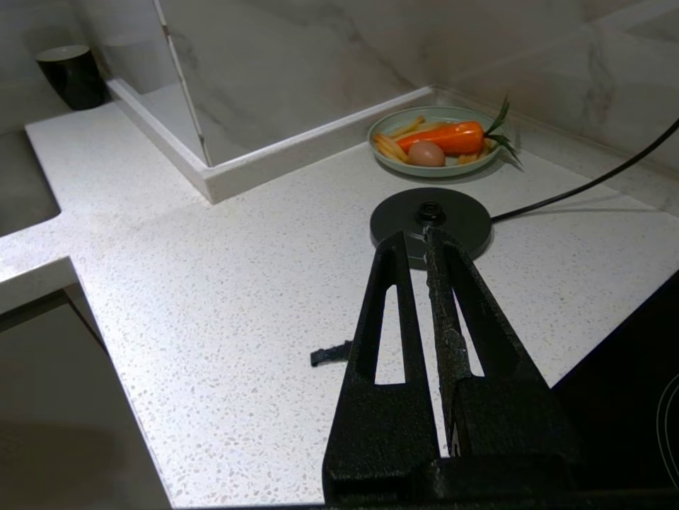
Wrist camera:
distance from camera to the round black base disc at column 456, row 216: 20.0 inches
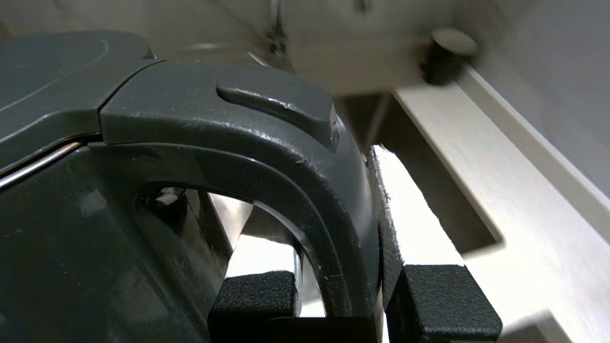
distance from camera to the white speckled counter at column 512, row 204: 21.3 inches
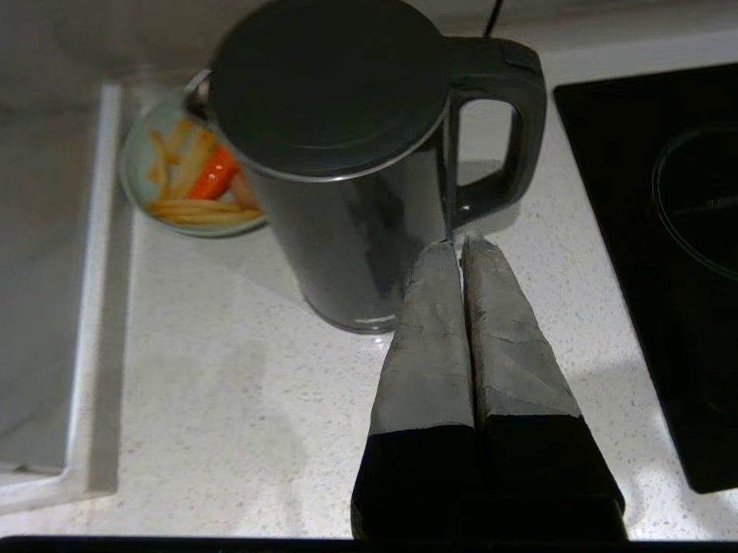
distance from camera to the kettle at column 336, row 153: 9.9 inches
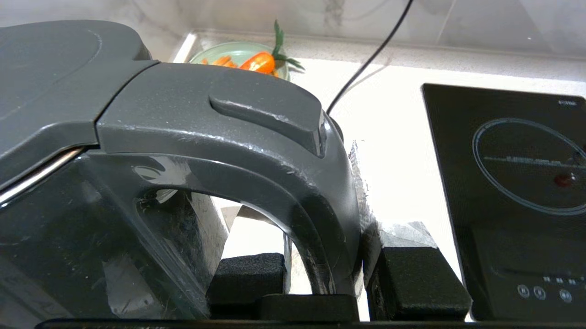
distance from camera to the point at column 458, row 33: 22.0 inches
